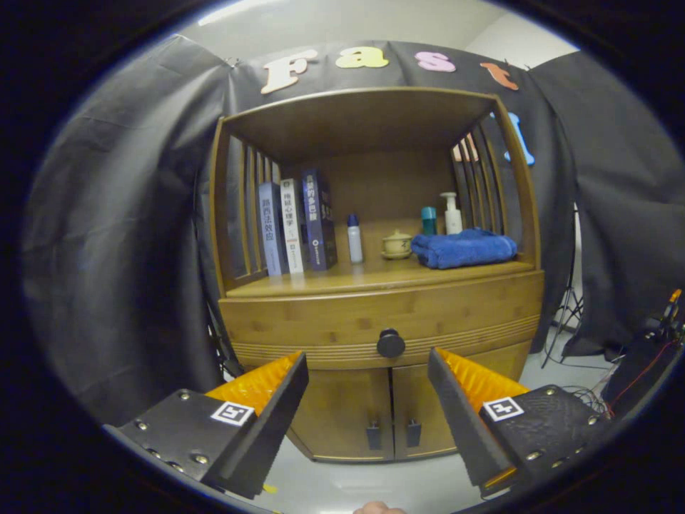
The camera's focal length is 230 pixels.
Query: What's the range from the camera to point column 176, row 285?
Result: 626 millimeters
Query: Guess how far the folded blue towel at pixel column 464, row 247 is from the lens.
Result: 360 millimeters
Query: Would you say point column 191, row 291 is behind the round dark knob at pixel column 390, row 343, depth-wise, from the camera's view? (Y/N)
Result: Y
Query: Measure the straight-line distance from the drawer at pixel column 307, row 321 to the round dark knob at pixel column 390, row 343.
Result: 126 millimeters
